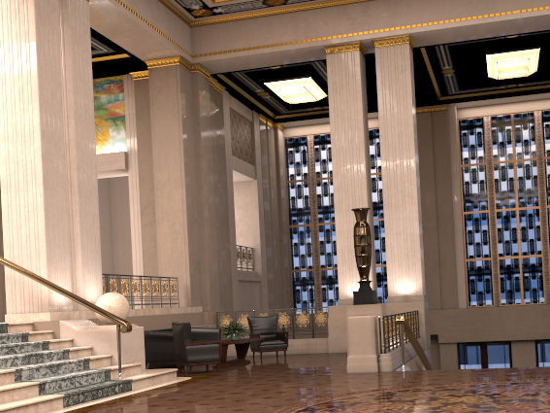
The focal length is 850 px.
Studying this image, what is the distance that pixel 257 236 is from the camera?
23214 mm

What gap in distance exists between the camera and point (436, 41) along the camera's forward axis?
18292mm

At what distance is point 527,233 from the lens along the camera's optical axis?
940 inches

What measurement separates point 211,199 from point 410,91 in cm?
490

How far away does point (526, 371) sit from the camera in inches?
431

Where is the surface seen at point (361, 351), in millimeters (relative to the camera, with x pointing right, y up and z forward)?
(1239, -2072, 12129)

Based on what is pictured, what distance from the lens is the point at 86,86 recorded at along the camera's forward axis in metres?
14.1

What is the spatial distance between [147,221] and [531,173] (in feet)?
36.8

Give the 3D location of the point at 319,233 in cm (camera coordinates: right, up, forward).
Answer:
(132, -82, 2542)

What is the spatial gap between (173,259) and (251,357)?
264cm

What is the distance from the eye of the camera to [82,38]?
46.4 ft

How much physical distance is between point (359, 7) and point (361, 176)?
3430 mm

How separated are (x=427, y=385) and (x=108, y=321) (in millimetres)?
4825

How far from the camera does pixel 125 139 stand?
1935cm

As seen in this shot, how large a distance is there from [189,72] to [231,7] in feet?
5.59

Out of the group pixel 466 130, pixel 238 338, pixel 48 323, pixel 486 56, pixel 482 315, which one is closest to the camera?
pixel 48 323

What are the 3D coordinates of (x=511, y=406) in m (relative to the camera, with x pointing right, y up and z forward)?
(2.15, -1.81, 7.63)

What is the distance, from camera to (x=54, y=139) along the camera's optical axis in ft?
42.4

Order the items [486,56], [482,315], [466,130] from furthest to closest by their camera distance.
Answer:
[466,130]
[482,315]
[486,56]

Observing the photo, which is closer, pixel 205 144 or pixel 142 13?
pixel 142 13

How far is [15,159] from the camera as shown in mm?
12601

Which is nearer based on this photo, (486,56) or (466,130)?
(486,56)

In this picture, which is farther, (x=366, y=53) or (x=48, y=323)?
(x=366, y=53)
